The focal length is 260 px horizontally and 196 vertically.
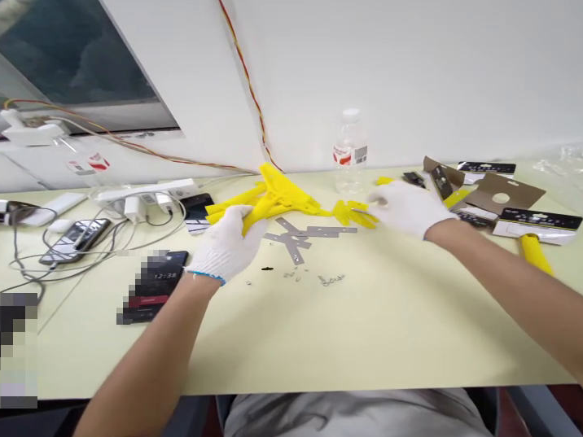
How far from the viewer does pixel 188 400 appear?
14.79 inches

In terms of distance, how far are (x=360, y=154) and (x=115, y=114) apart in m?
0.630

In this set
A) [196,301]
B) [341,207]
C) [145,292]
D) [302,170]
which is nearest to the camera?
[196,301]

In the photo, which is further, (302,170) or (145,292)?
(302,170)

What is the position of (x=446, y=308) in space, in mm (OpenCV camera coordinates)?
(215, 165, 333)

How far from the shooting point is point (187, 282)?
31.3cm

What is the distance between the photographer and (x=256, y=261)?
0.473m

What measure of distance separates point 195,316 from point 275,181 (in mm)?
256

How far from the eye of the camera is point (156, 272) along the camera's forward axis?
46.2cm

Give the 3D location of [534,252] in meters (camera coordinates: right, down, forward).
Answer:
(0.408, 0.075, 0.397)

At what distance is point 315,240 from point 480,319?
29.7 centimetres

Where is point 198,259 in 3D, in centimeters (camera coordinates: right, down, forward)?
(-11.8, 7.1, 34.2)

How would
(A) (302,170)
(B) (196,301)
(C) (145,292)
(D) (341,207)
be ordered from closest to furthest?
(B) (196,301) < (C) (145,292) < (D) (341,207) < (A) (302,170)

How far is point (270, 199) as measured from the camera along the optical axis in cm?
39.3

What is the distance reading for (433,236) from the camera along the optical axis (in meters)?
0.320

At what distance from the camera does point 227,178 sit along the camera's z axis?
709 millimetres

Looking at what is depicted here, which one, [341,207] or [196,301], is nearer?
[196,301]

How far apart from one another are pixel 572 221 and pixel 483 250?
11.10 inches

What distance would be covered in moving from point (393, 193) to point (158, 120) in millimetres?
643

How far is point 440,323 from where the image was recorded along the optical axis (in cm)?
32.5

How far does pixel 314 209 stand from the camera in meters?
0.554

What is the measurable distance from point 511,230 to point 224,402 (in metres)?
0.666
